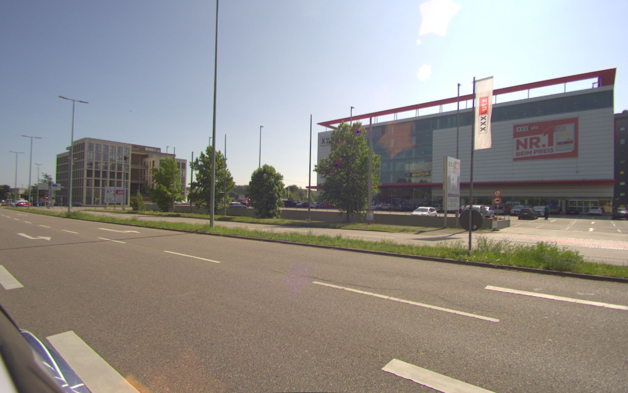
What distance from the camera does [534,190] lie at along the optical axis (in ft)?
233

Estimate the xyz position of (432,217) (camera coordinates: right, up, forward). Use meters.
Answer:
(13.66, -2.36, 36.05)

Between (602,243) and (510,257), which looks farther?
(602,243)

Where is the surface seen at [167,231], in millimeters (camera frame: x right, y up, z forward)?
(-7417, -1845, 17054)

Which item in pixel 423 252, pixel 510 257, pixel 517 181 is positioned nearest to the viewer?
pixel 510 257

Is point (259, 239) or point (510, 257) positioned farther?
point (259, 239)

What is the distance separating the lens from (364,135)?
33.0 meters

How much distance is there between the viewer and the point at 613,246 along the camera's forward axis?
54.8 ft

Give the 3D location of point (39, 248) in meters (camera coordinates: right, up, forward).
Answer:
(-9.01, -1.73, 10.91)

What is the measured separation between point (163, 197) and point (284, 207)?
2899 centimetres

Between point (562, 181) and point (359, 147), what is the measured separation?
6025 cm

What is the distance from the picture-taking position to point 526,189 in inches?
2840

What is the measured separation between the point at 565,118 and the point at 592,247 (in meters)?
67.4

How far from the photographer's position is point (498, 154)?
76040mm

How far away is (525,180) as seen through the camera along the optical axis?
7219cm

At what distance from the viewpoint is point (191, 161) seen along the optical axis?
52.1m

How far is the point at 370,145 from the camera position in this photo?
30.0 m

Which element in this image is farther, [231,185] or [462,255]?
[231,185]

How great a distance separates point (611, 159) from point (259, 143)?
67.2 metres

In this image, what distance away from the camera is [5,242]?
13.0 metres

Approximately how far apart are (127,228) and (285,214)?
28567 mm

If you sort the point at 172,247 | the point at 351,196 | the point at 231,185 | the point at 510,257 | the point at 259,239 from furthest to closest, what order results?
the point at 231,185
the point at 351,196
the point at 259,239
the point at 172,247
the point at 510,257

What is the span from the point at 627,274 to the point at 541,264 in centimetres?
129
